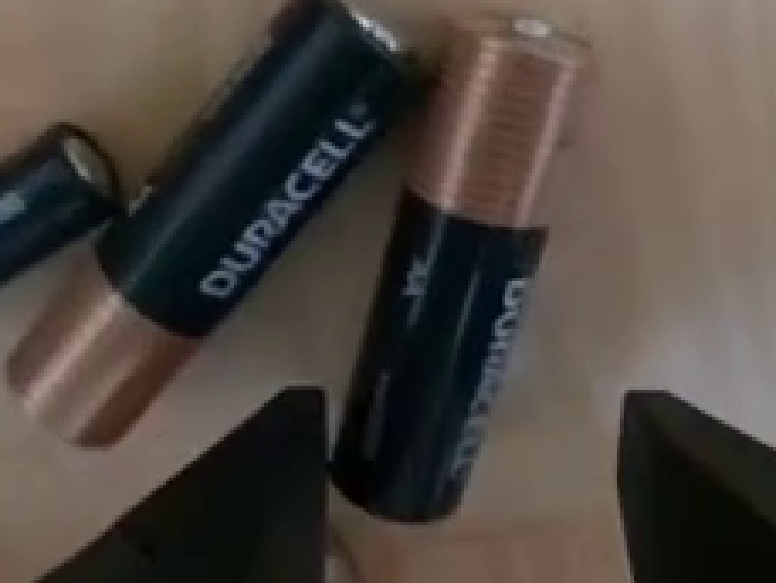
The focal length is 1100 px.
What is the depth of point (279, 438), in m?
0.090
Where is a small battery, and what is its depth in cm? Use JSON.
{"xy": [465, 242], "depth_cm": 9.3}
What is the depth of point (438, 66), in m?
0.101
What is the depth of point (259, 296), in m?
0.110
